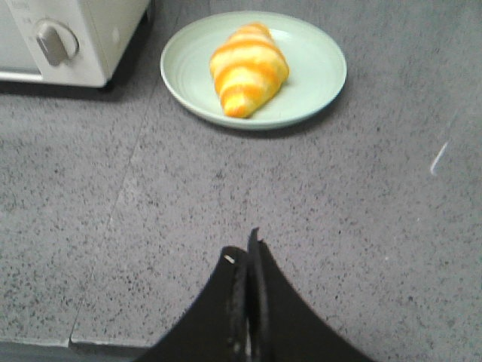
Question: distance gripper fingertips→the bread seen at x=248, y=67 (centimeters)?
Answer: 27.9

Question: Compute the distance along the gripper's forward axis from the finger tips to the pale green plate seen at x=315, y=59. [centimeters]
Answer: 34.6

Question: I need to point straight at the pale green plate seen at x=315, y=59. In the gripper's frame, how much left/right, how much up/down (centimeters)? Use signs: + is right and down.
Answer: [8.2, -4.2]

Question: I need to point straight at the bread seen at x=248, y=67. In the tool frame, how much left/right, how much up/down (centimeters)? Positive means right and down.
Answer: [0.5, -3.9]

